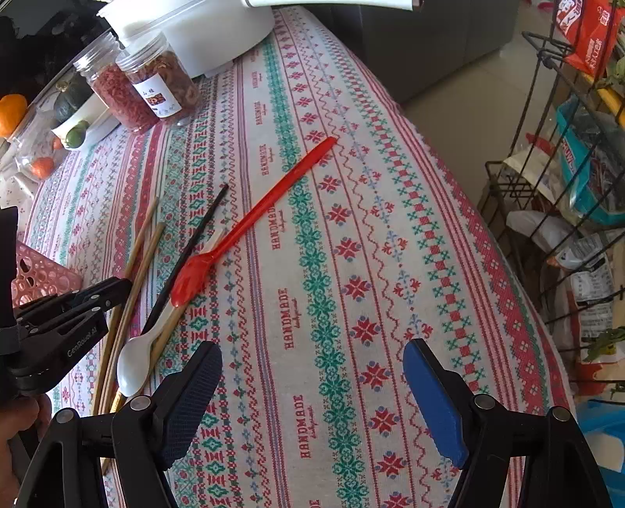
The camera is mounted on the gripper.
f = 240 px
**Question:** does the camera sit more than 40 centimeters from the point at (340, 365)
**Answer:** no

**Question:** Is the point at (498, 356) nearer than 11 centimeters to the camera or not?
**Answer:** no

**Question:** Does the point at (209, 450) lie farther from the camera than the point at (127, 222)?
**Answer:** no

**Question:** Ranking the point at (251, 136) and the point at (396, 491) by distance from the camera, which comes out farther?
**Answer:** the point at (251, 136)

